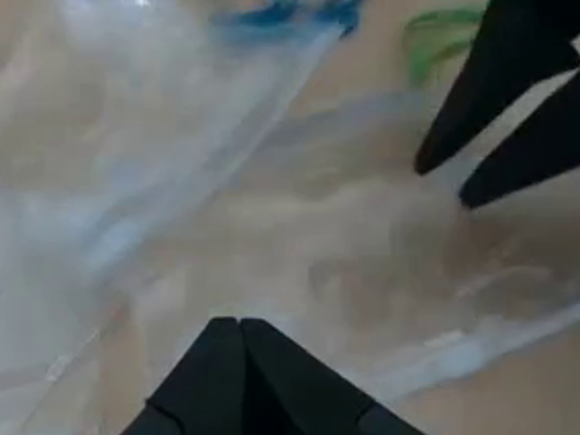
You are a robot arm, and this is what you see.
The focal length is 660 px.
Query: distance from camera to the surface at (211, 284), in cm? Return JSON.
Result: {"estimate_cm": 26.1}
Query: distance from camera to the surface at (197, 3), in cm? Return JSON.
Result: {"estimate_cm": 38.3}
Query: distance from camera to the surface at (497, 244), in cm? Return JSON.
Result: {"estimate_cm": 28.0}
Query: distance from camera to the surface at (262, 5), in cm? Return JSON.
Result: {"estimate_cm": 38.1}
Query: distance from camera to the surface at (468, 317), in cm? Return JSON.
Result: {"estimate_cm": 25.8}
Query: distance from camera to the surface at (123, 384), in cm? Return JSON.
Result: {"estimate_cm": 23.2}
